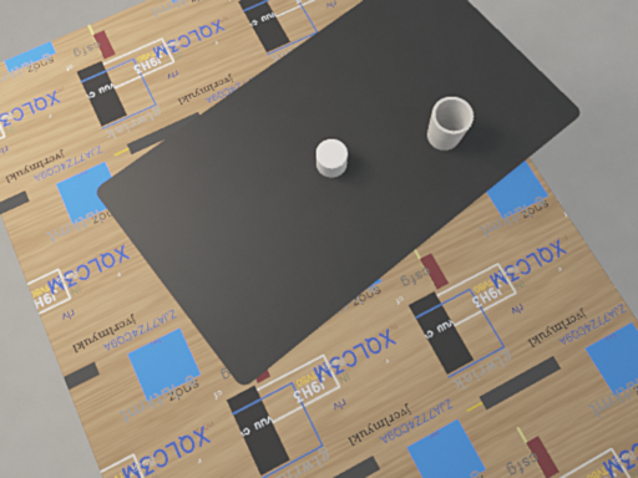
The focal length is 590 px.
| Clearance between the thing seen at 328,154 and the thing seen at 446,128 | 12.6 cm |
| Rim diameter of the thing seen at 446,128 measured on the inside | 4.9 cm |
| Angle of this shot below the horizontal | 74° |
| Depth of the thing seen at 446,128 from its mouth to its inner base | 6.1 cm |
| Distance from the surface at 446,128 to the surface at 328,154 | 19.1 cm |
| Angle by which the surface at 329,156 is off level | 0° |
